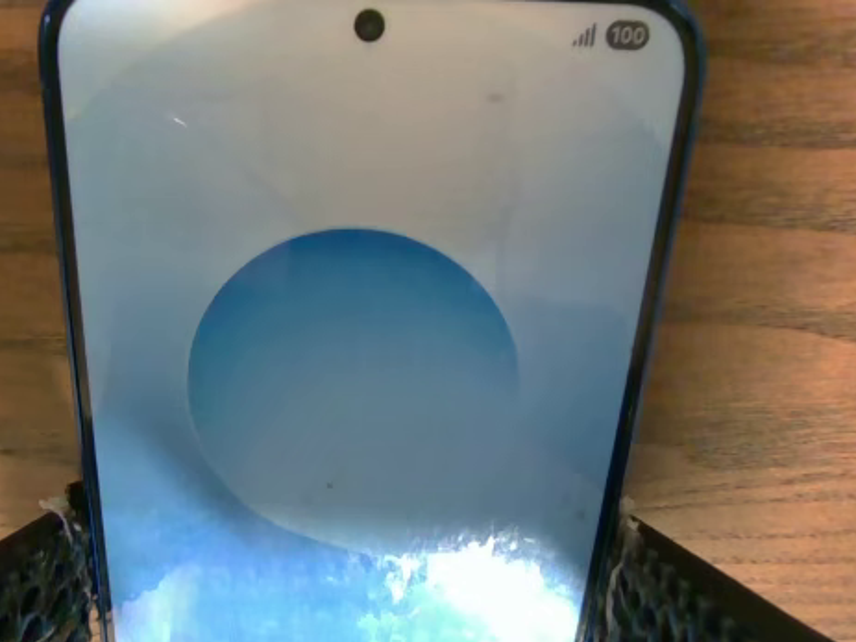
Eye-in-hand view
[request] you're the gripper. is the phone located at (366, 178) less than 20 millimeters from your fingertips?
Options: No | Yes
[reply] No
